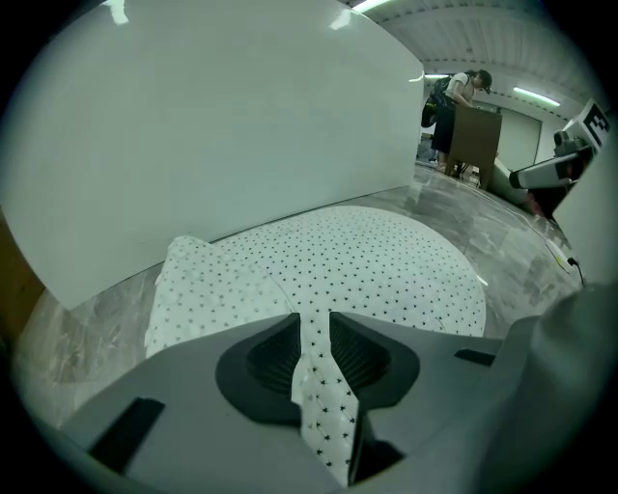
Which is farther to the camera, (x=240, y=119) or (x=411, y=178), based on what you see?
(x=411, y=178)

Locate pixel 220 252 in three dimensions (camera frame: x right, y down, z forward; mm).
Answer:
(-147, 12, 217)

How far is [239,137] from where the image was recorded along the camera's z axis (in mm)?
201

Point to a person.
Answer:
(453, 97)

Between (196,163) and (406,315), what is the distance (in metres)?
0.368

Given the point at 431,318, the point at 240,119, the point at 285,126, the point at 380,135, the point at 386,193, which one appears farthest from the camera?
the point at 386,193

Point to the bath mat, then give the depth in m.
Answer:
(376, 275), 0.186 m

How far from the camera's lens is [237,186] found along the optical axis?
0.799 feet

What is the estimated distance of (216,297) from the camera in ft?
0.501

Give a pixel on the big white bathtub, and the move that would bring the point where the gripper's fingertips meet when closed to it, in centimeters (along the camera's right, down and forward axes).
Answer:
[213, 146], offset (-16.6, -21.6, 7.6)

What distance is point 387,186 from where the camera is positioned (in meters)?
0.489

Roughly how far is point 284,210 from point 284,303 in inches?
8.87

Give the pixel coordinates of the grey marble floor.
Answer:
[482,227]

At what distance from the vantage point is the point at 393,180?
1.617 ft

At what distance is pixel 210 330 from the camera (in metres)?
0.121

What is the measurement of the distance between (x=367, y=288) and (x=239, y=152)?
293 millimetres

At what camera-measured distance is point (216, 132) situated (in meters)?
0.177

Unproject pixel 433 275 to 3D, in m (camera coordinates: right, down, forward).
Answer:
(0.181, 0.045, 0.176)

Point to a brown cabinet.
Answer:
(480, 136)

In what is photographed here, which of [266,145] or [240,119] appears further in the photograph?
[266,145]

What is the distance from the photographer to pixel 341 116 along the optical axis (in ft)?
0.870

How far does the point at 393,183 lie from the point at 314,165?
14.83 inches
